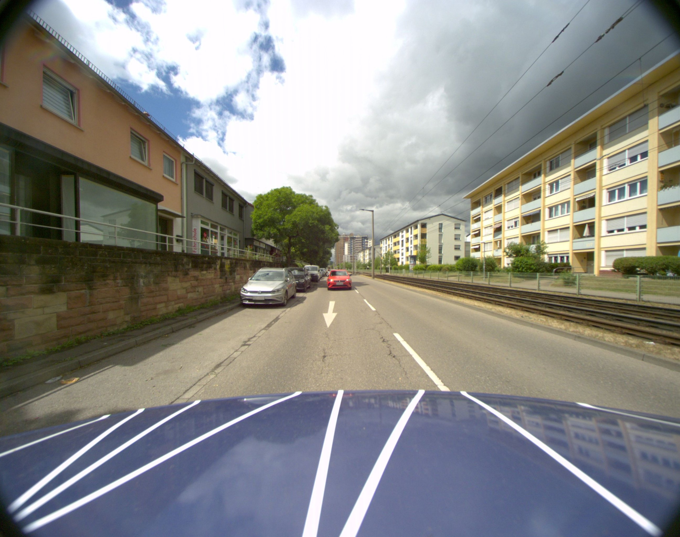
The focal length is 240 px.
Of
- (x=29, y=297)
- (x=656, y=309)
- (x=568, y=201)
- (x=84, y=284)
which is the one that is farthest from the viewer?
(x=568, y=201)

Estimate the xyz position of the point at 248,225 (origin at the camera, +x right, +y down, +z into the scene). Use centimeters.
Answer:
(-915, -450, 2351)

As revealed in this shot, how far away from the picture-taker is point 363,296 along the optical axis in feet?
43.2

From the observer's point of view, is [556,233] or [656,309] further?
[556,233]

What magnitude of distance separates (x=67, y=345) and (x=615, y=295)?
809 inches

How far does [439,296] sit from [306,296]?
24.1ft

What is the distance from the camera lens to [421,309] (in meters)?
8.80

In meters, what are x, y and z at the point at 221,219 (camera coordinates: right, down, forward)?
(-9.17, -3.93, 18.25)

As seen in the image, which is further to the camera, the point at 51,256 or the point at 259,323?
the point at 259,323

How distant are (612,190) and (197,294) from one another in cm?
3107

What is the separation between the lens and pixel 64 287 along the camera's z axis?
13.6 feet

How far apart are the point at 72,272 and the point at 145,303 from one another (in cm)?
178

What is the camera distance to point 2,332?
11.1 ft

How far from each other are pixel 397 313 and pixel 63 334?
7.86m

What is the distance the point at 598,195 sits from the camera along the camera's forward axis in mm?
20764

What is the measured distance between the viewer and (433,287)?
19924mm

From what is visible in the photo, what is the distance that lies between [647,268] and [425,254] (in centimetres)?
3842

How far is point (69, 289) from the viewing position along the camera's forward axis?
4.20 metres

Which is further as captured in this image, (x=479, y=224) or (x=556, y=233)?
(x=479, y=224)

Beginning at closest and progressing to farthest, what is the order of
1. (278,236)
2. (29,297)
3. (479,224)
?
(29,297), (278,236), (479,224)

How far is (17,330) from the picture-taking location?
3.55m

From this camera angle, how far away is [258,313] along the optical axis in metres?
8.88

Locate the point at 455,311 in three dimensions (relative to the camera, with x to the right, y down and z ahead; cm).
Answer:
(391, 139, 816)
